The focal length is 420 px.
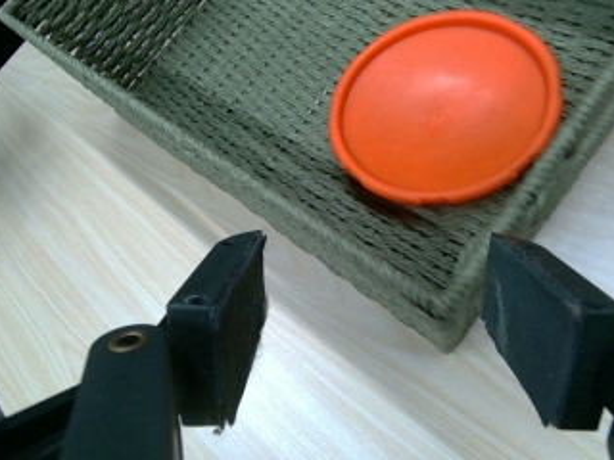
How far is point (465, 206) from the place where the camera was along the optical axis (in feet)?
0.86

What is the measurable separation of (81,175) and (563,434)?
0.44m

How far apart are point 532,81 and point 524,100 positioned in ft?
0.05

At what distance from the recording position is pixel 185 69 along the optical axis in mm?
404

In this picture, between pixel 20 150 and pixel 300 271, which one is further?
pixel 20 150

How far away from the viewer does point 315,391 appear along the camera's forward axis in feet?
0.86

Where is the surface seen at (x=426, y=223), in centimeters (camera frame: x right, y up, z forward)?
(7.8, 0.4, 26.7)

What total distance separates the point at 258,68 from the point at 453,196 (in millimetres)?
220

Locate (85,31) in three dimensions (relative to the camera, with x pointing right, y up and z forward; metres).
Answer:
(-0.187, 0.168, 0.363)

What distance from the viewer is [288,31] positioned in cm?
37.3

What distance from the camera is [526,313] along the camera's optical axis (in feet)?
0.26

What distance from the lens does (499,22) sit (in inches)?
10.73

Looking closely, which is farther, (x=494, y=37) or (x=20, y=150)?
(x=20, y=150)

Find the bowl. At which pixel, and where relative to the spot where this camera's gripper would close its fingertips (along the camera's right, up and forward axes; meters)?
(446, 106), offset (0.078, 0.090, 0.163)

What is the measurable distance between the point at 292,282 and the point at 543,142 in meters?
0.18

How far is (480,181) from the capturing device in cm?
24.6

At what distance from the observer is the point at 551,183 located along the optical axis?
15.6 cm
